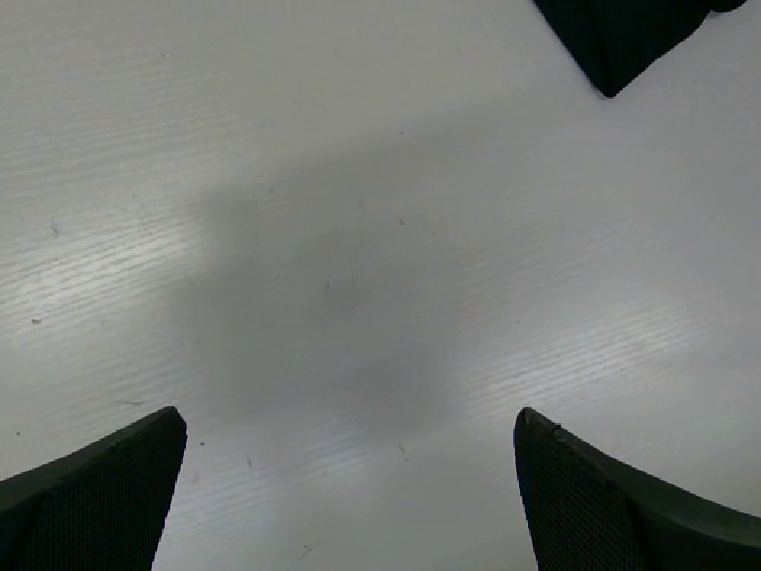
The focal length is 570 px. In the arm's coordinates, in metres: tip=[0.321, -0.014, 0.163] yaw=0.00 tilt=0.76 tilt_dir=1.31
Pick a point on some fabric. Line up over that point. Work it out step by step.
Fabric: at (615, 36)
Spot straight below the gripper: (288, 340)
Gap right in the image ≈ 0.173 m
Gap up in the image ≈ 0.160 m
Image right, in the arm's axes = (cos(yaw), sin(yaw)) = (cos(0.00), sin(0.00)) = (1.000, 0.000)
Image up, in the arm's axes = (-sin(yaw), cos(yaw)) = (0.000, 1.000)
Move = gap right × image right + gap up × image up = 0.173 × (1.000, 0.000) + 0.160 × (0.000, 1.000) = (0.173, 0.160) m
Goal = tip + move = (0.321, -0.014) + (0.173, 0.160) = (0.494, 0.146) m
Distance to move = √(0.173² + 0.160²) = 0.236 m
Lined up to begin with (within 0.02 m)? 0.236 ≥ 0.02, so no
